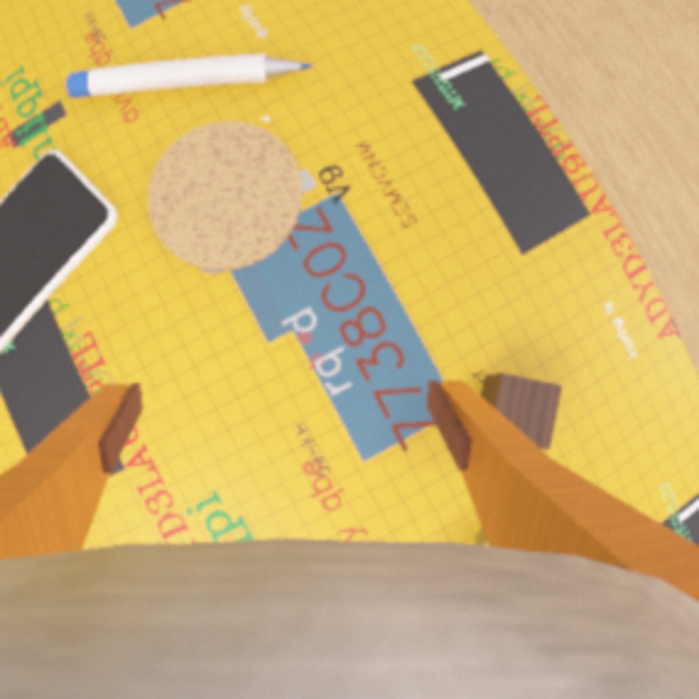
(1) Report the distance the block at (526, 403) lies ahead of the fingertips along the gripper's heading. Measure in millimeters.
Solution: Roughly 117 mm.
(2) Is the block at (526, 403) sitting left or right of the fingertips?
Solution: I'm going with right.
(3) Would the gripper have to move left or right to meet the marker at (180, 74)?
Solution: Should be left.
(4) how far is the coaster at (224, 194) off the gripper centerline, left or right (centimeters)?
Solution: Approximately 3.3 cm to the left.
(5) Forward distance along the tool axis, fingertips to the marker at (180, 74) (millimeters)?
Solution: 222 mm more.
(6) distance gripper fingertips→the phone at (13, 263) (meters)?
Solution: About 0.247 m from the phone at (13, 263).
